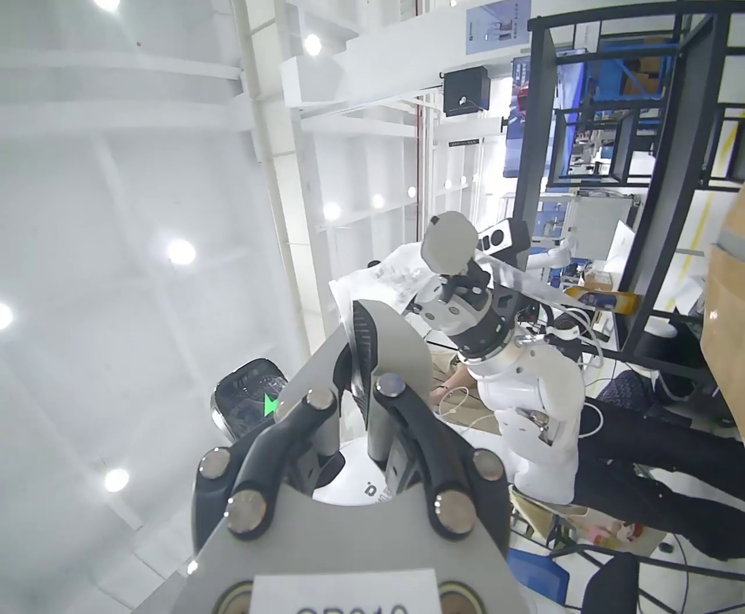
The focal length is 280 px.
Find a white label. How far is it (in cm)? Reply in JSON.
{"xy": [384, 591], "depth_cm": 4.7}
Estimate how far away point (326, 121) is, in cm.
370.0
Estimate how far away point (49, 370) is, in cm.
292.9
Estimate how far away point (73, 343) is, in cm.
304.2
